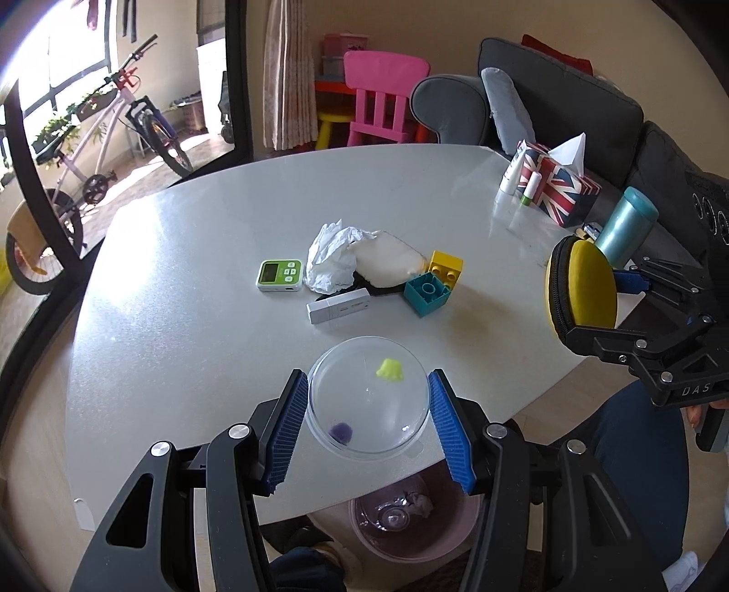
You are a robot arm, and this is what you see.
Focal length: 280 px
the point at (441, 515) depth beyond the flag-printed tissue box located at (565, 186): 6.3cm.
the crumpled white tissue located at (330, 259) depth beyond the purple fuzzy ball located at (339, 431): 12.8cm.
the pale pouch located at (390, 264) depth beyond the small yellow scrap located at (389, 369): 15.1cm.
